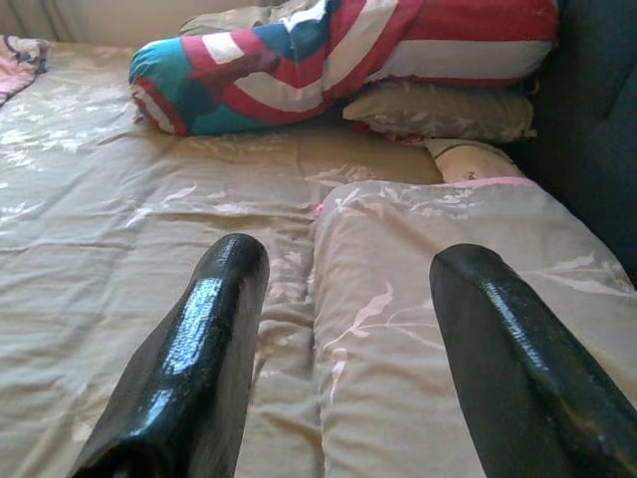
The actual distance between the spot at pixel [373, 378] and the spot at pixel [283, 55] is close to 70.1 cm.
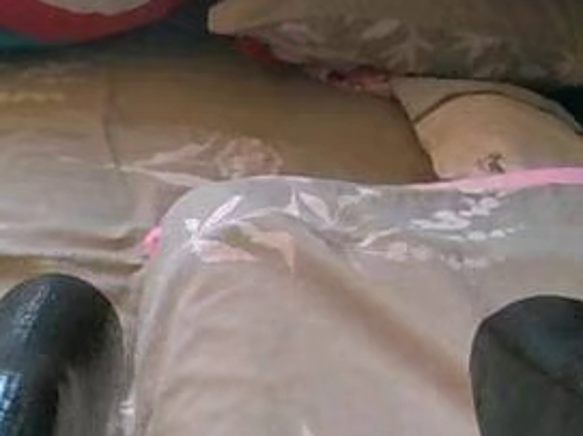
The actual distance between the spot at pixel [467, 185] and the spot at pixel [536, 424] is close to 55.7 cm.
